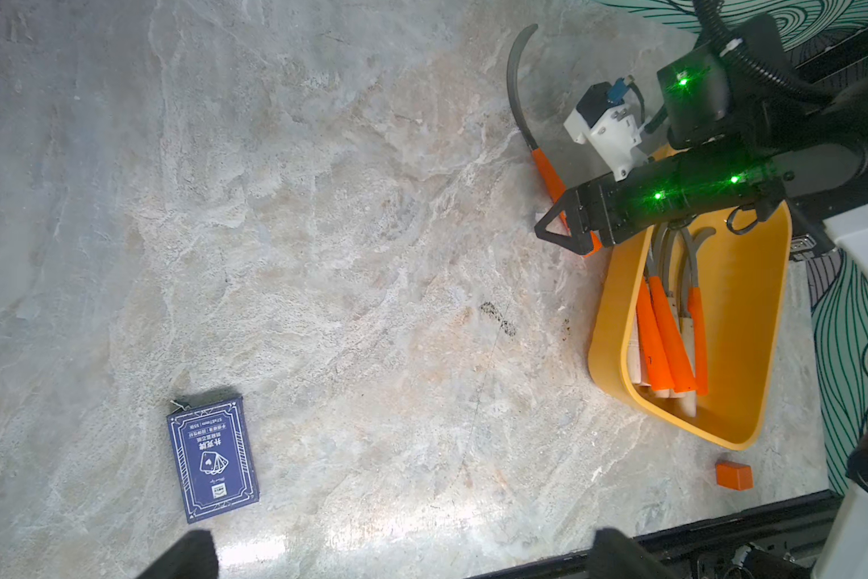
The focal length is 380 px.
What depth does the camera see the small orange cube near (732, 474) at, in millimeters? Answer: about 544mm
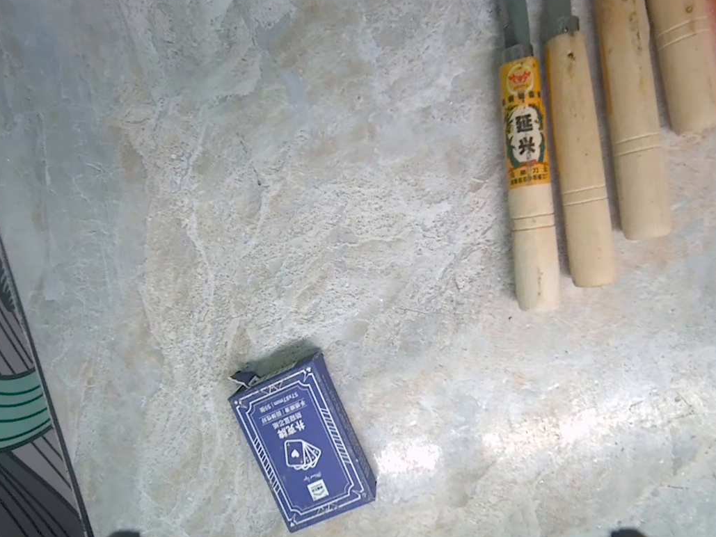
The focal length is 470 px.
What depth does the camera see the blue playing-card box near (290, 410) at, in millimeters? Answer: about 286mm
